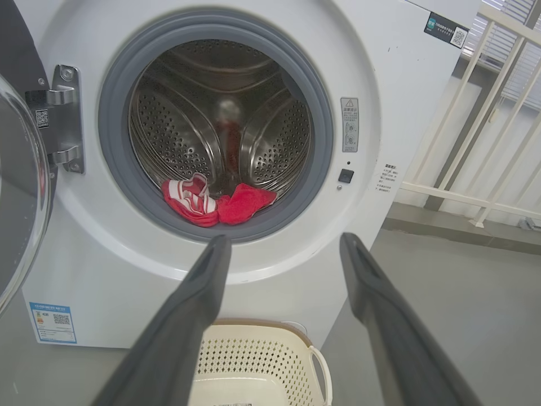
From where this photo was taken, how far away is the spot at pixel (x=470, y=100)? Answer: The estimated depth of the spot at pixel (x=470, y=100) from the camera is 148.5 centimeters.
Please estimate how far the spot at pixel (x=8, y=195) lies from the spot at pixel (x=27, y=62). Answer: The segment joining the spot at pixel (x=8, y=195) and the spot at pixel (x=27, y=62) has a length of 14.4 centimeters.
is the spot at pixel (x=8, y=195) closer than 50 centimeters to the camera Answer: yes
